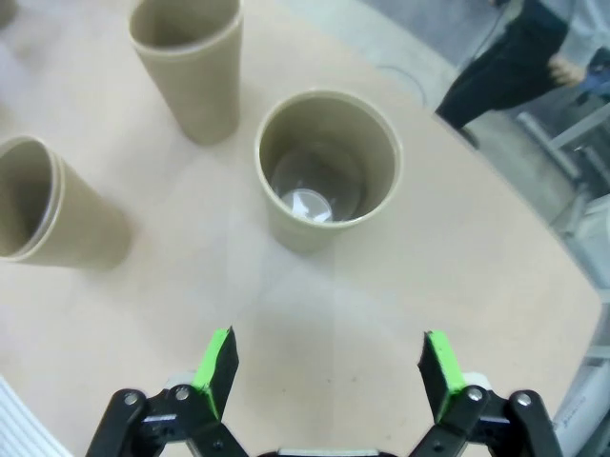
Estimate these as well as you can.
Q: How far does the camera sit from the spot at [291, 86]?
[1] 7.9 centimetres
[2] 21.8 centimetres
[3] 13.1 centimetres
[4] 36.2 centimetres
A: 4
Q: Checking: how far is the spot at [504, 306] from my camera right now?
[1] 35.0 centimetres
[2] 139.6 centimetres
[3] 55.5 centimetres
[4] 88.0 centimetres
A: 1
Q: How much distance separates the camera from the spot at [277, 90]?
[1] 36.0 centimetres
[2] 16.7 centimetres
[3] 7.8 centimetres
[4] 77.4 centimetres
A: 1
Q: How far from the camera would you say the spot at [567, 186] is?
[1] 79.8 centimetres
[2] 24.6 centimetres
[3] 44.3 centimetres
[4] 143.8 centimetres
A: 4
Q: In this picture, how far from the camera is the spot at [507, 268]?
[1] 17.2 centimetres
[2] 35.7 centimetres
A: 2
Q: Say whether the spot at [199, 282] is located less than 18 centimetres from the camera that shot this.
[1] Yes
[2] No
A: 2
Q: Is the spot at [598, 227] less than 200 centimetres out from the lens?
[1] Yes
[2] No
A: 1
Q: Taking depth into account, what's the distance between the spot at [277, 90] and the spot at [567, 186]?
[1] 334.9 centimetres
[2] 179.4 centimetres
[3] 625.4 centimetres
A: 2
